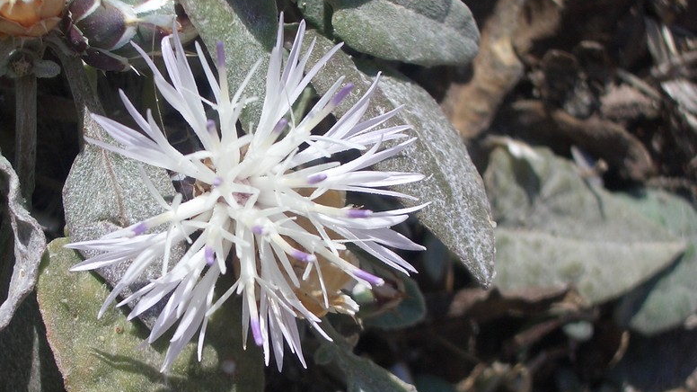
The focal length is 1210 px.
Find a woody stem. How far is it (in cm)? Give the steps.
Location: (26, 132)
Edge pixels: (25, 74), (28, 200)
Span in pixels = √((28 - 25)² + (200 - 74)²) = 126 px
Actual span ≈ 1.7 cm
Distance from the camera = focal length × actual span / span in pixels = 1210 × 1.7 / 126 = 16.3 cm
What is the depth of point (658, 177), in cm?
22.3
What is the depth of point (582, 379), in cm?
22.2
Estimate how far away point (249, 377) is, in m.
0.16
